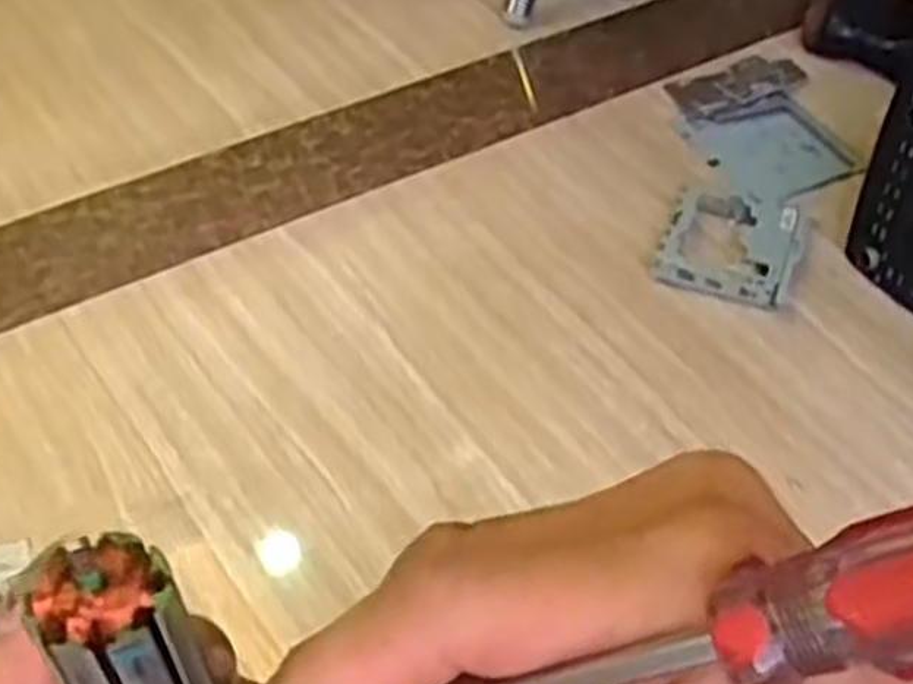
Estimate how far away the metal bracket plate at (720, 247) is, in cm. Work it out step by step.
Opposite edges: (664, 230), (800, 263)
Actual span ≈ 14.1 cm
Span in the image = √((800 - 664)² + (263 - 230)²) = 140 px
Focal length ≈ 1160 px
Distance = focal length · actual span / span in the image = 1160 · 14.1 / 140 = 116.8 cm
